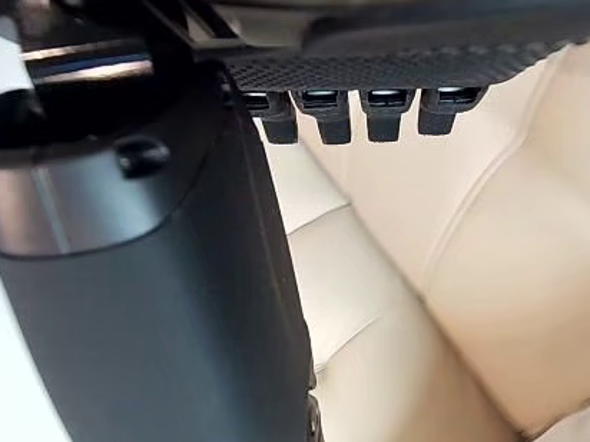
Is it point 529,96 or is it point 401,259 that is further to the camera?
point 401,259

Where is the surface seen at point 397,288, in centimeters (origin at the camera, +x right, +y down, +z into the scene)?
(12.8, 8.4, 53.3)

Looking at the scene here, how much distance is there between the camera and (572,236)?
16.44 inches

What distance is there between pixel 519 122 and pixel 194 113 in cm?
49.4

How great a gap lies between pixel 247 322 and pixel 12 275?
3.3 cm

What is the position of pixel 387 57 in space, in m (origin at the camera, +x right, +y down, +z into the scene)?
(0.016, -0.028, 0.073)

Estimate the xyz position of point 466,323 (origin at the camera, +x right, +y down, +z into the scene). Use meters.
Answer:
(0.192, 0.115, 0.473)

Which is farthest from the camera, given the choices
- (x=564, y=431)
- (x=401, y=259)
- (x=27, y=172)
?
(x=401, y=259)

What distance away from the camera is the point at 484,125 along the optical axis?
0.497 m

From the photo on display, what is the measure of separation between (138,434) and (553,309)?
44.8 centimetres

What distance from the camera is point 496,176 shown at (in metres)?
0.478

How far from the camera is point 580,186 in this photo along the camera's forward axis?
0.423m

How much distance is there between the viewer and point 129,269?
6.0 cm

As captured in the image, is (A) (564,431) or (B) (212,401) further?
(A) (564,431)

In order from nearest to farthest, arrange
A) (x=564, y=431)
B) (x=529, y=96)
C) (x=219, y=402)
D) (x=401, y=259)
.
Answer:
(x=219, y=402) → (x=564, y=431) → (x=529, y=96) → (x=401, y=259)

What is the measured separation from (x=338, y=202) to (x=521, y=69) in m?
0.533

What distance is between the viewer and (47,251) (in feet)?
0.189

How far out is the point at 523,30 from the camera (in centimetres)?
5.7

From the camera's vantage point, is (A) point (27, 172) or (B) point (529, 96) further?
(B) point (529, 96)

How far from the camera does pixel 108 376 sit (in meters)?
0.066

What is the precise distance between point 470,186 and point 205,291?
48.6 cm

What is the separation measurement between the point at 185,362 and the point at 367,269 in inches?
20.07

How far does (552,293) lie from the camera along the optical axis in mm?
418
